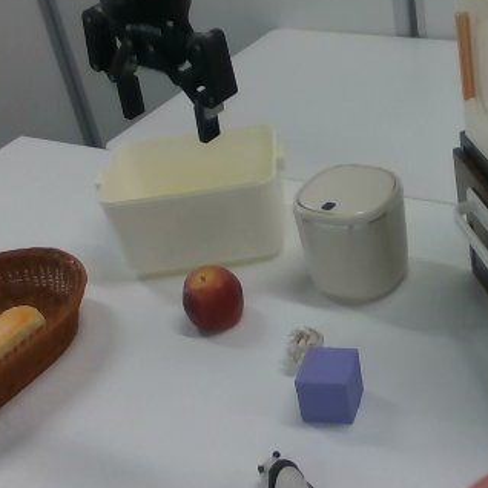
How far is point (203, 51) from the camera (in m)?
0.767
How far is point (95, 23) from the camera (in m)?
0.821
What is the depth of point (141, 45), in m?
0.804
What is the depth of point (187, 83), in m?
0.797
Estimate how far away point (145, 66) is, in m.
0.818
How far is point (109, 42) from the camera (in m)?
0.844
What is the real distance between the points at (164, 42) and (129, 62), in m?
0.064
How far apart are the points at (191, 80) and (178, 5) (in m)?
0.064
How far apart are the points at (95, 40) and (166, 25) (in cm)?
9.4
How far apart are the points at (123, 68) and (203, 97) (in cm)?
8.4
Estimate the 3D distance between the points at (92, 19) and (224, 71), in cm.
13.4
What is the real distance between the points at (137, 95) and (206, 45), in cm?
13.8
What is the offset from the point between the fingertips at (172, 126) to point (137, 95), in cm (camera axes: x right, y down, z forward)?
-3.6, -3.0, 1.2
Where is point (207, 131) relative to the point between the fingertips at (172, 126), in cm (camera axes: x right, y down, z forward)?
3.9, 0.8, -3.4
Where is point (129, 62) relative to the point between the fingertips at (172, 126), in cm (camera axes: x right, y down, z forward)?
-3.3, -5.4, -2.6
